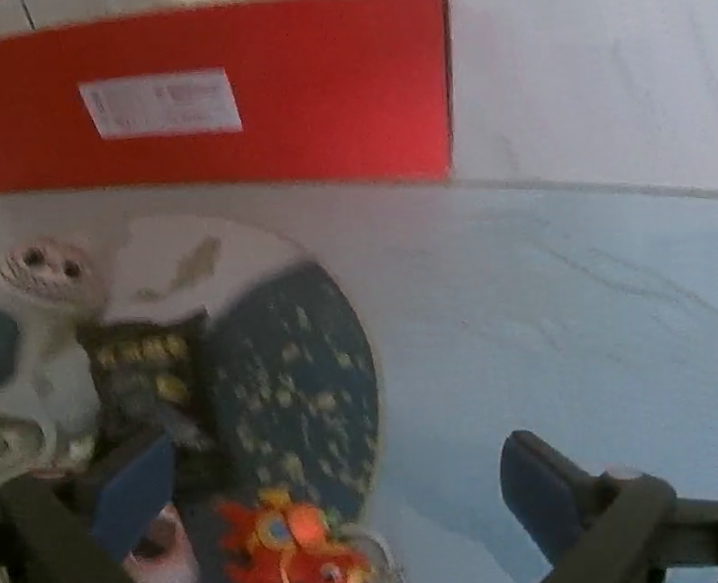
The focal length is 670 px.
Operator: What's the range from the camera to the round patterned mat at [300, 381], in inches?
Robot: 10.5 in
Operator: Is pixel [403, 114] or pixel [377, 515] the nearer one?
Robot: pixel [377, 515]
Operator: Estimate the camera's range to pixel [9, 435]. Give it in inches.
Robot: 9.9 in
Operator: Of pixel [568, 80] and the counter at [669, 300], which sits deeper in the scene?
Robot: pixel [568, 80]
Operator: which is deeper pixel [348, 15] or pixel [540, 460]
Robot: pixel [348, 15]
